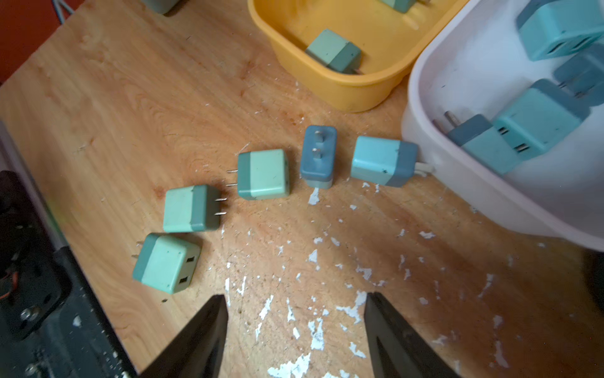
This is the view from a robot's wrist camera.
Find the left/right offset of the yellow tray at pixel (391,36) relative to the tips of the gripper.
10.0 centimetres to the right

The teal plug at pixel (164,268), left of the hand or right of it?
Left

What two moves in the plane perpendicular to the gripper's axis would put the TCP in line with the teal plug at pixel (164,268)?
11.8 centimetres to the left and 6.0 centimetres down

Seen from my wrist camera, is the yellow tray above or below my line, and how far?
11.9 centimetres up

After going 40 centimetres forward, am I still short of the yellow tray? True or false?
False

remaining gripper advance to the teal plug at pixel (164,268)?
7.5 centimetres

